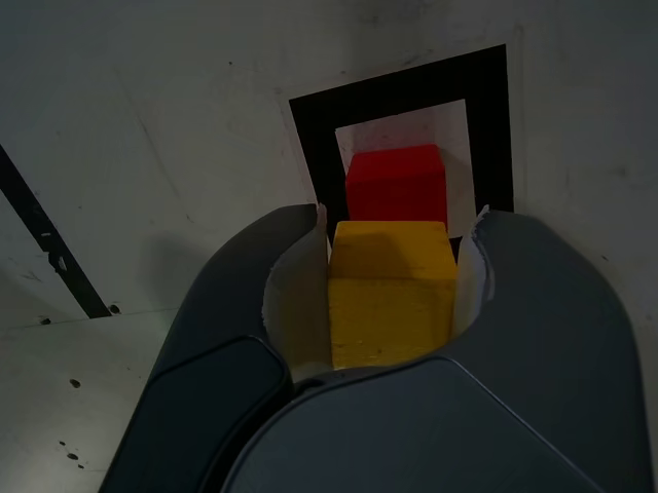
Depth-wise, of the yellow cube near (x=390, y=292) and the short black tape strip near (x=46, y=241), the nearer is the yellow cube.
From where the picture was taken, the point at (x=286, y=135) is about 0.200 m away.
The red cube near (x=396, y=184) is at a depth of 0.162 m.
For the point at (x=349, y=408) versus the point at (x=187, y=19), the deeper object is the point at (x=187, y=19).
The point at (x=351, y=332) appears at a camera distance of 0.120 m.
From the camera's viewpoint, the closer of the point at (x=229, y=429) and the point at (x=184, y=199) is the point at (x=229, y=429).
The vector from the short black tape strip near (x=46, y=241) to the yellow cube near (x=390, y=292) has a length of 0.247 m.
